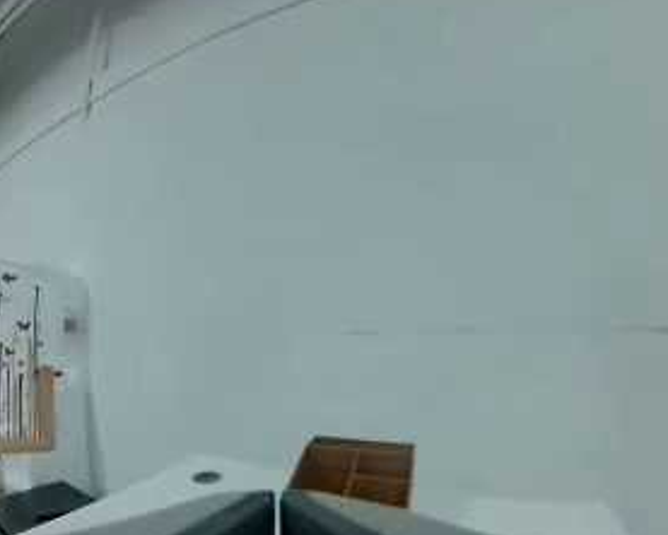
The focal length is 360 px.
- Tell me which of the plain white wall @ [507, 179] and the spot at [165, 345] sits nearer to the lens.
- The plain white wall @ [507, 179], I think.
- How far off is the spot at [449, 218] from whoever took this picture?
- Around 89.3 centimeters.
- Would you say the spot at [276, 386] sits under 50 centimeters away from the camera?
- no
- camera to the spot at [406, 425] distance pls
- That's 85.4 centimeters.
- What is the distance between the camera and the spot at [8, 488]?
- The depth is 96.7 centimeters.
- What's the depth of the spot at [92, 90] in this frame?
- About 147.0 centimeters.
